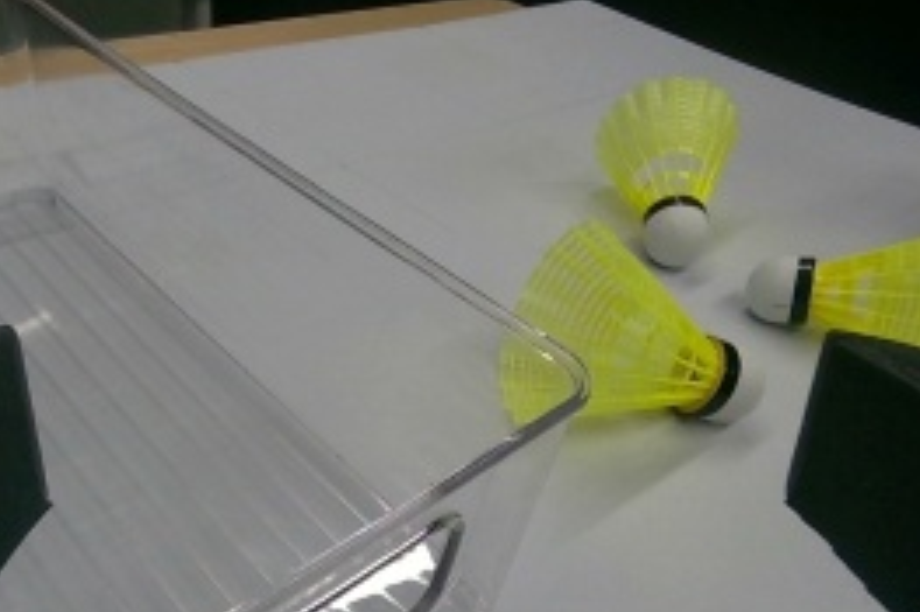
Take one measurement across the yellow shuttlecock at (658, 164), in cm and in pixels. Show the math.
Physical size: about 5.5 cm
Edges: (597, 145), (714, 181)
Size in pixels = sqrt((714 - 597)^2 + (181 - 145)^2) = 122 px
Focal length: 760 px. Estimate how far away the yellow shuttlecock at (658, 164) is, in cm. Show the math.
Depth = focal length * physical size / size in pixels = 760 * 5.5 / 122 = 34.3 cm
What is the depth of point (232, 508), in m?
0.201
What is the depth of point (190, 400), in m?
0.230
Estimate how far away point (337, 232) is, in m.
0.174
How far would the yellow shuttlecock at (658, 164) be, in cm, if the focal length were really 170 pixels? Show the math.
Depth = focal length * physical size / size in pixels = 170 * 5.5 / 122 = 7.7 cm
